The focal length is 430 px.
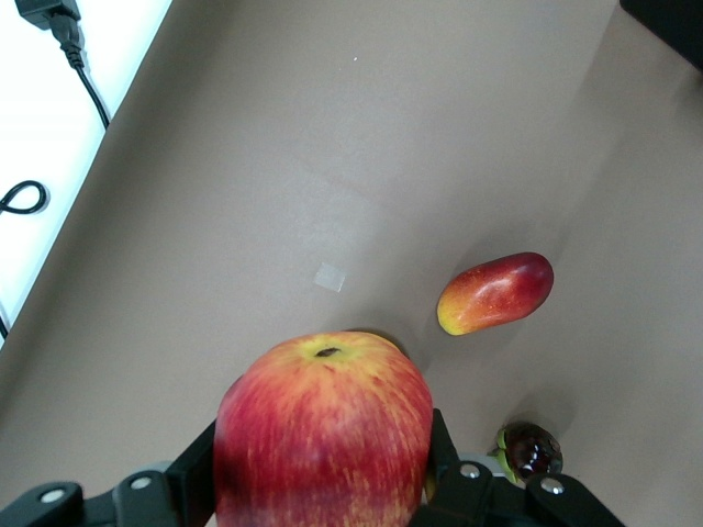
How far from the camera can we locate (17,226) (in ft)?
1.521

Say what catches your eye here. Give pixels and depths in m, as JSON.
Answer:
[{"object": "apple", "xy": [323, 435], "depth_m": 0.111}]

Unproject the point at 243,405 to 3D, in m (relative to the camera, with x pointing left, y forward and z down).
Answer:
(0.032, 0.123, 0.040)

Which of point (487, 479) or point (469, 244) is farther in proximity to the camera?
point (469, 244)

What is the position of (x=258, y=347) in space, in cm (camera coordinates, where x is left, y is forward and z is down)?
(10.6, 46.9, 8.7)

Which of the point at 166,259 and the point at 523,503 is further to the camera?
the point at 166,259

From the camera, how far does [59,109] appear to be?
1.481ft

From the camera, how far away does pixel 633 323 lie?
46.0 cm

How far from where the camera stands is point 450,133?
44.6cm

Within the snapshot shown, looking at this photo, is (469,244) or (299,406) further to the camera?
(469,244)

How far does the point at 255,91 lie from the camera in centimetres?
44.5

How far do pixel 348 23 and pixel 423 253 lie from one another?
0.251 metres

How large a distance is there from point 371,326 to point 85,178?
351mm

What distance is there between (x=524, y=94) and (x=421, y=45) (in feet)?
0.391

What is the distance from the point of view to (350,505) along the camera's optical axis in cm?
10.9

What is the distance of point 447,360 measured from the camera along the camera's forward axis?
46.7cm

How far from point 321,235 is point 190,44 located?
242 millimetres

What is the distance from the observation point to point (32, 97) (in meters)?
0.450
